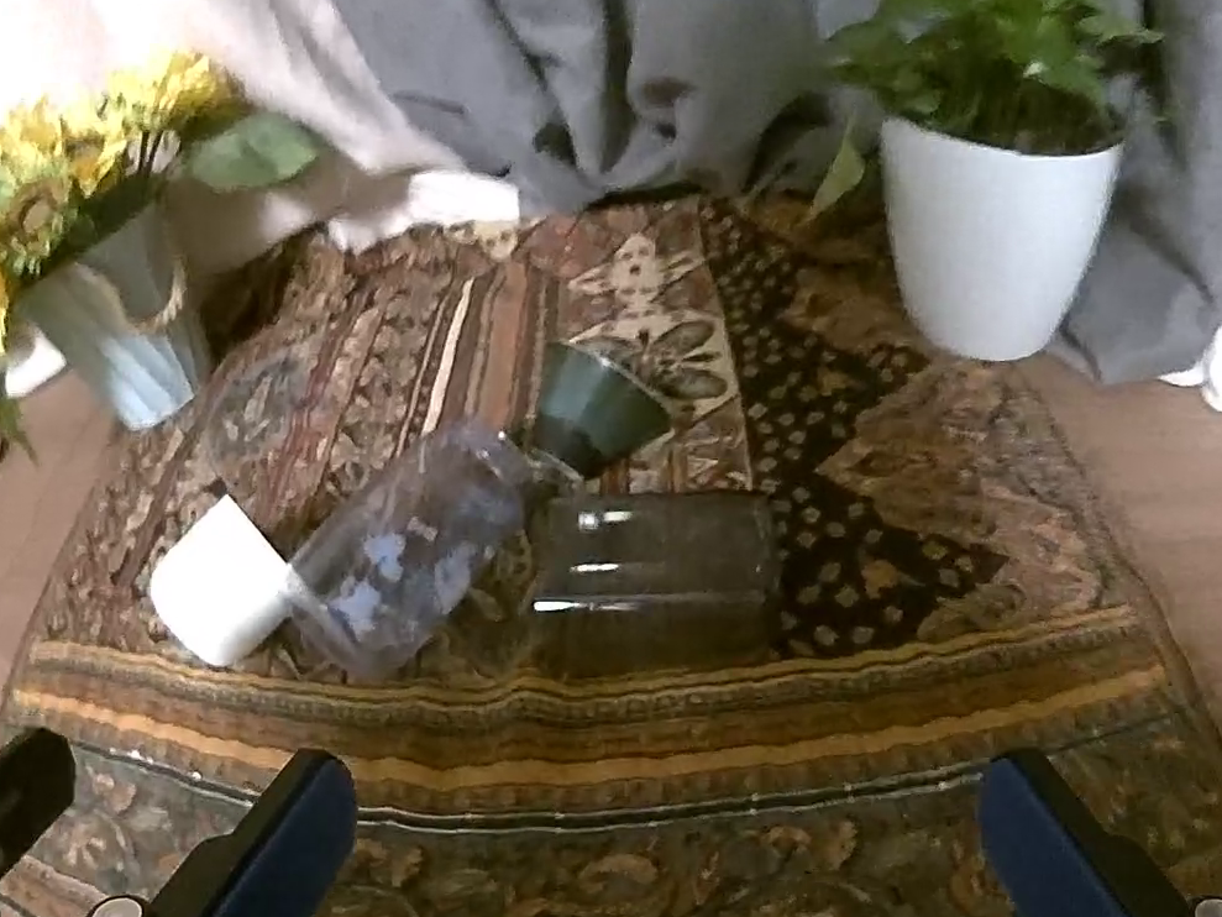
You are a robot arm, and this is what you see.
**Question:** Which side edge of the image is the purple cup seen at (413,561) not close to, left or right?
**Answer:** right

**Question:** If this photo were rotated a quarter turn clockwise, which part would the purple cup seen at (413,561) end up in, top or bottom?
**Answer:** top

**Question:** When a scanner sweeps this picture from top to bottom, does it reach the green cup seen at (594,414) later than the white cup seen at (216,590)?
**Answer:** no

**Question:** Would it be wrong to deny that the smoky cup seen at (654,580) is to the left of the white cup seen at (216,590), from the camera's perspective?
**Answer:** no

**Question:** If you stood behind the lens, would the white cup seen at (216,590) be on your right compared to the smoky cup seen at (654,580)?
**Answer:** no

